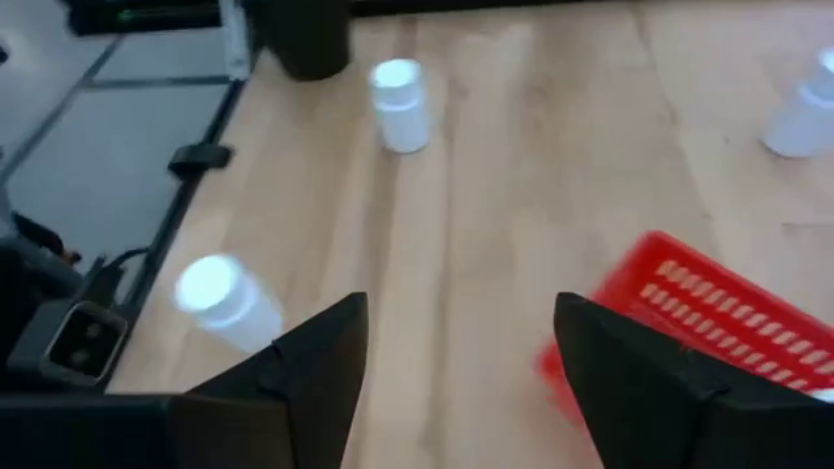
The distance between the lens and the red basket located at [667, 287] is 25.0 centimeters.
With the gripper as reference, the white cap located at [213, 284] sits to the left.
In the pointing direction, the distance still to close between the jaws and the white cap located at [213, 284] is 11.5 centimeters.
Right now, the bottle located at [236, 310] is 17.7 centimeters from the gripper tips.
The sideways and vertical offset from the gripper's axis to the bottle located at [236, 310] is 11.5 centimeters to the left and 6.9 centimeters down.
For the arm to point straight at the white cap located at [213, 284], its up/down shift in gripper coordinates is 5.2 centimeters down.
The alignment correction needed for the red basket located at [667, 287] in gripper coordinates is 13.9 centimeters to the right and 6.0 centimeters down.
